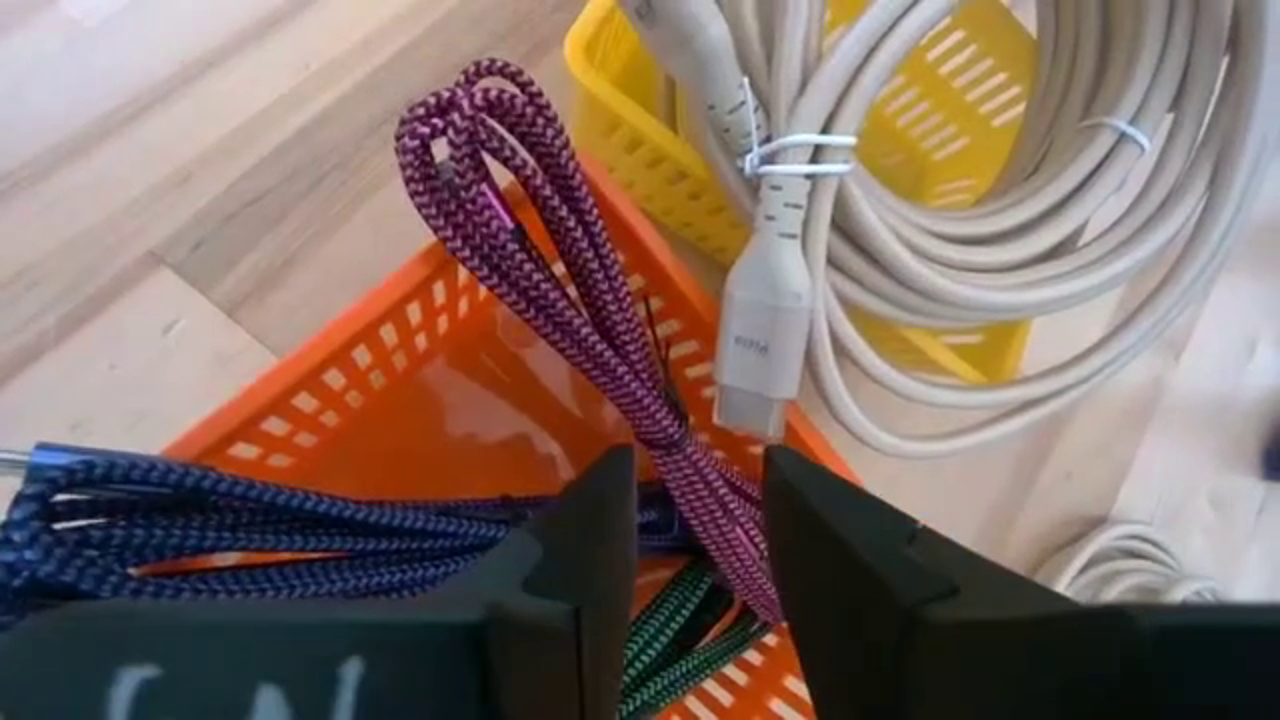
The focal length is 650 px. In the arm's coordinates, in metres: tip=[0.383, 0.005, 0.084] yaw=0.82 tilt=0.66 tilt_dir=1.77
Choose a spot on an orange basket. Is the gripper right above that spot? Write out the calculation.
Orange basket: at (425, 407)
Where the gripper would land: (554, 479)
Gap right in the image ≈ -0.038 m
Gap up in the image ≈ 0.019 m
Image right, in the arm's axes = (cos(yaw), sin(yaw)) = (cos(0.82), sin(0.82)) = (0.682, 0.731)
Image up, in the arm's axes = (-sin(yaw), cos(yaw)) = (-0.731, 0.682)
Move = gap right × image right + gap up × image up = -0.038 × (0.682, 0.731) + 0.019 × (-0.731, 0.682) = (-0.040, -0.015) m
New position = tip + move = (0.383, 0.005) + (-0.040, -0.015) = (0.343, -0.010) m
Distance to move = √((-0.040)² + (-0.015)²) = 0.043 m
Lined up (within 0.02 m)? 0.043 ≥ 0.02, so no
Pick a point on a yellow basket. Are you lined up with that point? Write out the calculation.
Yellow basket: at (935, 139)
Where the gripper would land: (554, 479)
Gap right in the image ≈ 0.134 m
Gap up in the image ≈ 0.124 m
Image right, in the arm's axes = (cos(yaw), sin(yaw)) = (cos(0.82), sin(0.82)) = (0.682, 0.731)
Image up, in the arm's axes = (-sin(yaw), cos(yaw)) = (-0.731, 0.682)
Move = gap right × image right + gap up × image up = 0.134 × (0.682, 0.731) + 0.124 × (-0.731, 0.682) = (0.001, 0.183) m
New position = tip + move = (0.383, 0.005) + (0.001, 0.183) = (0.384, 0.188) m
Distance to move = √(0.001² + 0.183²) = 0.183 m
Lined up (within 0.02 m)? 0.183 ≥ 0.02, so no
